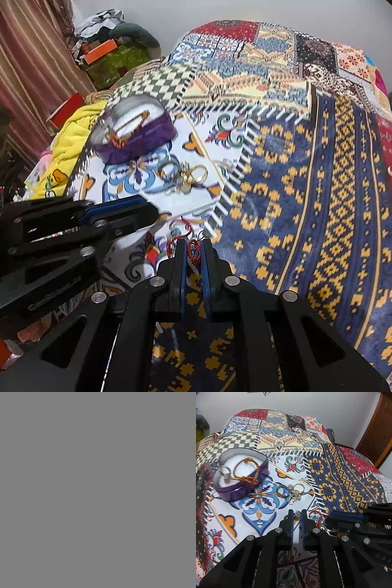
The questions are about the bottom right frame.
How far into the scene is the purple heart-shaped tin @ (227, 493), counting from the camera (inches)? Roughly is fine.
About 4in.
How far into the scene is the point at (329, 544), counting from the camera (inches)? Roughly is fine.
About 2in.
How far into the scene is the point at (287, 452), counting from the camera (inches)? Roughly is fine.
About 8in.
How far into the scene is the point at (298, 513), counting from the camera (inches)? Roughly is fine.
About 5in.
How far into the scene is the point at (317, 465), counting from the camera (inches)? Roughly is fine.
About 8in.
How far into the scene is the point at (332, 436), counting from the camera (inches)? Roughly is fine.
About 50in.
